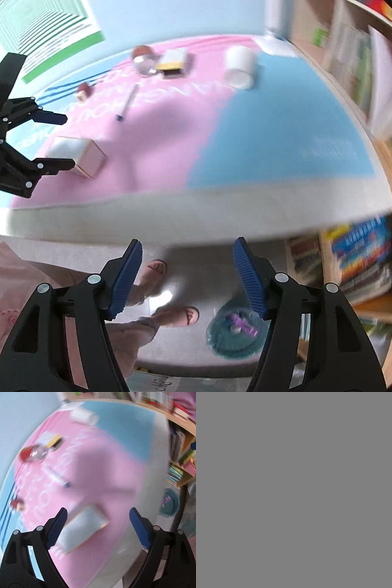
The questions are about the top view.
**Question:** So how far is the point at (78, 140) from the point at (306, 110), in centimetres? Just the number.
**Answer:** 41.2

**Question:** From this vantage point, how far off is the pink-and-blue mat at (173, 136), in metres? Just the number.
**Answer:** 0.285

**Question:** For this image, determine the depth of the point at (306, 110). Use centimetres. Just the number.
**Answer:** 28.3

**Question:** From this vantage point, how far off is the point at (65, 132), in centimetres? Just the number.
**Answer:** 34.0

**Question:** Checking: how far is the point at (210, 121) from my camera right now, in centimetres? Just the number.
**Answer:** 28.9

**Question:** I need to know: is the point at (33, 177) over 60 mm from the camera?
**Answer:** Yes.

